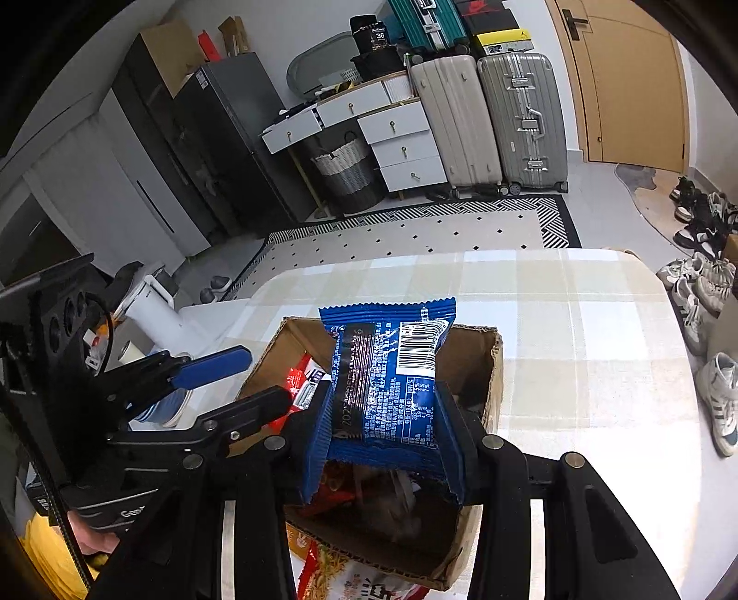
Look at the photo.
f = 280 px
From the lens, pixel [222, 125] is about 1288mm away.
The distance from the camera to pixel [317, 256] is 1534mm.
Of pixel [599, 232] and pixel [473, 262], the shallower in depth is pixel [473, 262].
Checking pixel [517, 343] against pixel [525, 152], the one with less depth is pixel [517, 343].
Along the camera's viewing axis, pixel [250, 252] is 1961mm out.
